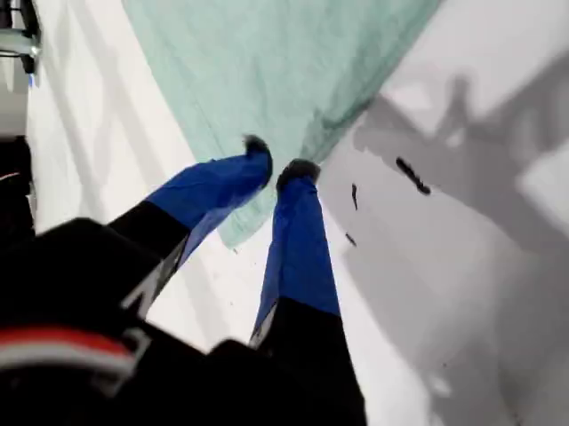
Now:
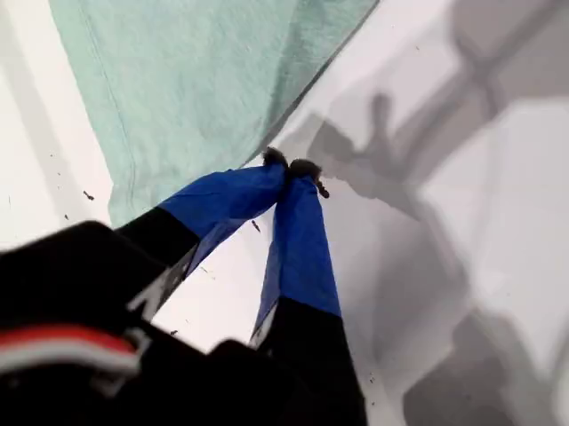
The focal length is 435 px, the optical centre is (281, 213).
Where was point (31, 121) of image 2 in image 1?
[148, 176]
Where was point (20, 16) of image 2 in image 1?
[136, 85]
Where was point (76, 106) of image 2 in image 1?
[182, 156]
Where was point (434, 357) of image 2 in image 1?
out of view
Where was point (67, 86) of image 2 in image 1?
[173, 139]
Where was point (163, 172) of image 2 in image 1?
[255, 207]
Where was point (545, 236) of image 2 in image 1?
out of view
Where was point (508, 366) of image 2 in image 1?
out of view
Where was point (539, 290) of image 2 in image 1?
out of view
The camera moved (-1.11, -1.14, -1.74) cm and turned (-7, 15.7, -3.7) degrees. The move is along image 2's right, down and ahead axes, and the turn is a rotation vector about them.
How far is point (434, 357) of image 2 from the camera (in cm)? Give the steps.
Same point in image 1: out of view, so can't triangulate
Depth ≈ 17.4 cm
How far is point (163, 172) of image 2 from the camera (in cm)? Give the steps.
Same point in image 1: (255, 207)
Lens distortion: small
Without the rotation = (255, 207) rotated by (7, -15.7, 3.7) degrees = (132, 145)
Parallax in x = 132 - 163 = -31 px
Pixels from centre = 132 - 281 = -149 px
Depth = (focal length · move right - pixels from centre · move ahead) / parallax = (435 · (-1.11) - (-149) · (-1.74)) / (-31) = (-482.85 - 259.26) / (-31) = -742.11 / (-31) = 23.9 cm
